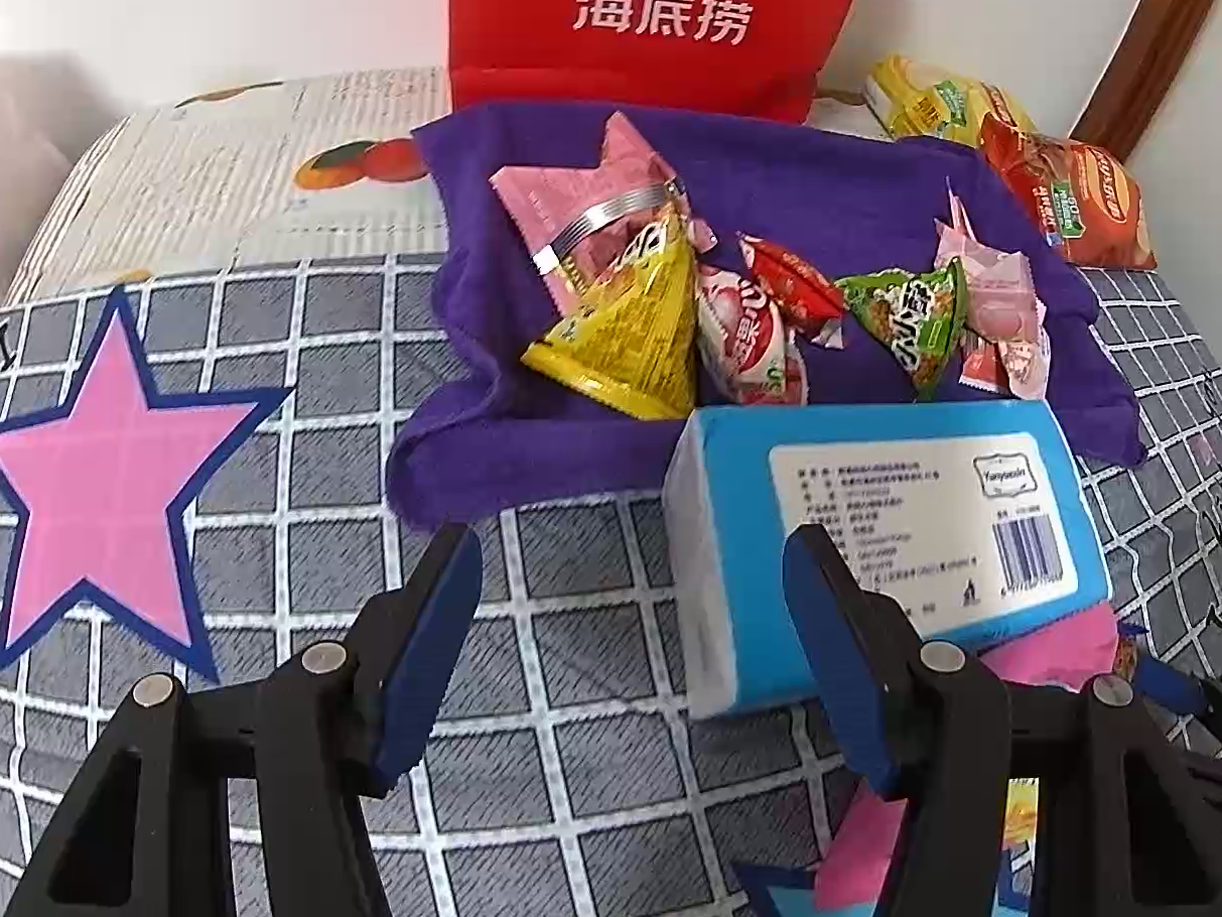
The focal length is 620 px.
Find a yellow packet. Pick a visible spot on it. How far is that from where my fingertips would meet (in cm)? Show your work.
Where the fingertips would meet: pixel (630, 540), depth ~ 13.1 cm
Yellow packet: pixel (623, 348), depth ~ 23.2 cm
Ahead = object depth - fingertip depth = 23.2 - 13.1 = 10.1 cm
Right of the fingertips ~ -0.3 cm
Down from the fingertips ~ -4.6 cm
Total distance = sqrt(ahead**2 + right**2 + down**2) = sqrt(10.1**2 + (-0.3)**2 + (-4.6)**2) = 11.1 cm
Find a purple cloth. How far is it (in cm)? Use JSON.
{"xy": [500, 439], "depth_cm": 19.1}
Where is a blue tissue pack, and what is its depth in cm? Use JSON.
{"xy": [953, 512], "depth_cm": 17.6}
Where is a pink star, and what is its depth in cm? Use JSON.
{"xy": [102, 476], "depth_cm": 18.6}
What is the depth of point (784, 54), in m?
0.32
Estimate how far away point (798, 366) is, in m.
0.26
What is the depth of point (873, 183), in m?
0.36
